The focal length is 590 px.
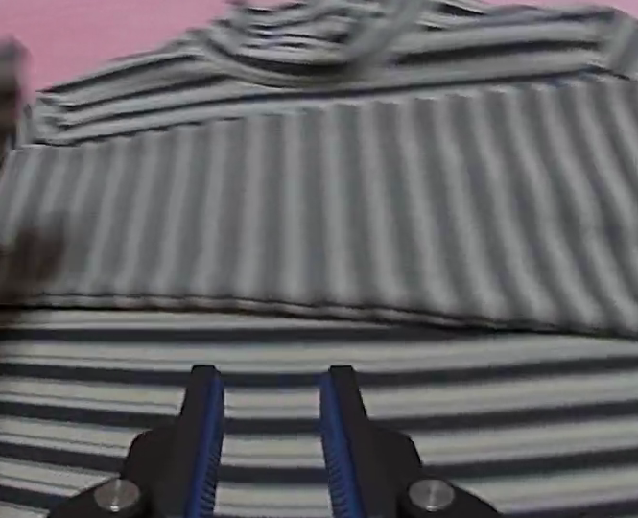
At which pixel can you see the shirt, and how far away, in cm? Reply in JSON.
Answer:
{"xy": [271, 478], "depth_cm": 20.5}

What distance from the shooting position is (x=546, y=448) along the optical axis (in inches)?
7.71

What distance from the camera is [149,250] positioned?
275 mm

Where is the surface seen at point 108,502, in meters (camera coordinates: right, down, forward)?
(-0.030, 0.036, 0.077)

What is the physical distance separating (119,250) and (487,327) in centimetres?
17.7

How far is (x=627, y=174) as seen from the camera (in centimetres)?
25.5

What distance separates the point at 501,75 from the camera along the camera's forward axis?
1.021ft

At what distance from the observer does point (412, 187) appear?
275 mm

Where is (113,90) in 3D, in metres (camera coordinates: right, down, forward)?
(-0.136, -0.112, 0.363)

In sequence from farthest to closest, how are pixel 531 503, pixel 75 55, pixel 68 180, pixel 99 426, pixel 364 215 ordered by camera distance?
pixel 75 55
pixel 68 180
pixel 364 215
pixel 99 426
pixel 531 503

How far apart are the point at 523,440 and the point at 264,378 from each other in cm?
10.3

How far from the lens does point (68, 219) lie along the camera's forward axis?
0.974 feet

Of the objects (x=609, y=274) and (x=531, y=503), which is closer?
(x=531, y=503)

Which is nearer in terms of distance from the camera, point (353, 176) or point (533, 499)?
point (533, 499)

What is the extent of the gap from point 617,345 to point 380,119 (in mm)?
167

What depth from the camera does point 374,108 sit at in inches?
12.13

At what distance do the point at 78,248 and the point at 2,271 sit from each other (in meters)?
0.046

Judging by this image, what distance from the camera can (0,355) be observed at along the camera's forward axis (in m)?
0.251
